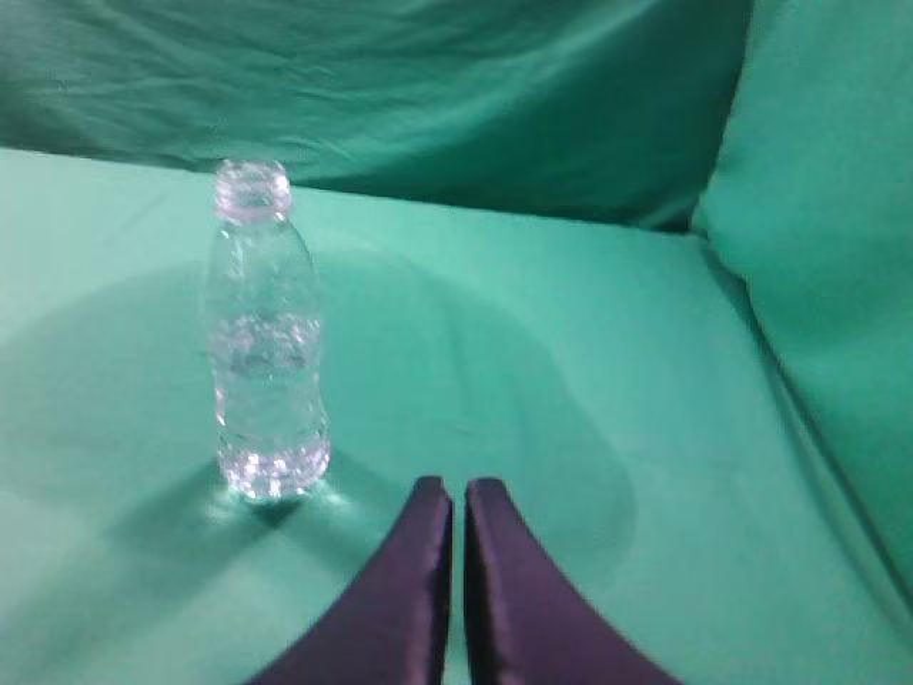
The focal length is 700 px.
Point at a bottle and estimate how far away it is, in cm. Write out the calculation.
Location: (261, 306)
Endpoints: (245, 161), (281, 499)
Span in pixels = sqrt((281 - 245)^2 + (499 - 161)^2) = 340 px
Real span: about 17.5 cm
Distance = focal length * real span / span in pixels = 700 * 17.5 / 340 = 36.0 cm
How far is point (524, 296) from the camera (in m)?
0.580
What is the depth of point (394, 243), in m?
0.643
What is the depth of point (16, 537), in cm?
34.4
